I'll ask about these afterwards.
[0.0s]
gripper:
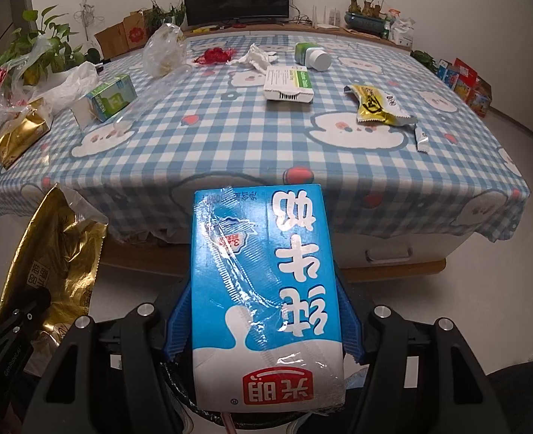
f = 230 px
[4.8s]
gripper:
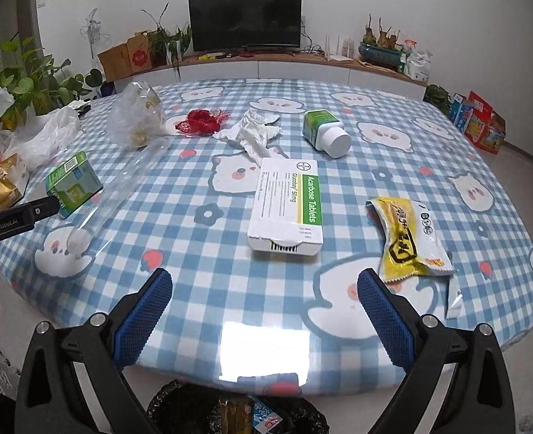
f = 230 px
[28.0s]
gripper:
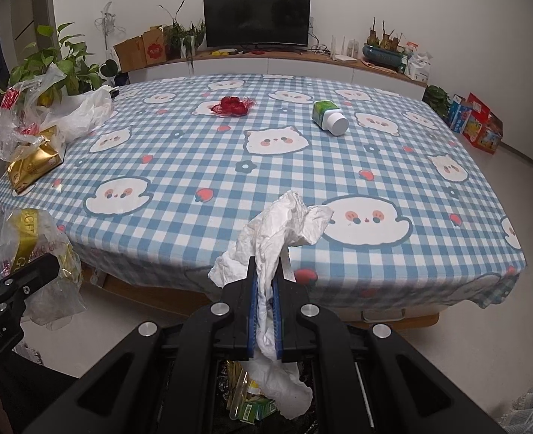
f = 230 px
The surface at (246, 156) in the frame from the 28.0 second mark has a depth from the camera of 33 centimetres.
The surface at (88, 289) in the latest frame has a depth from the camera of 63 centimetres.
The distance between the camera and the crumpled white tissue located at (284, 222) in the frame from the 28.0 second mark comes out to 12 centimetres.
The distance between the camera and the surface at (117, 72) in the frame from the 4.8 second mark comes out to 116 centimetres.
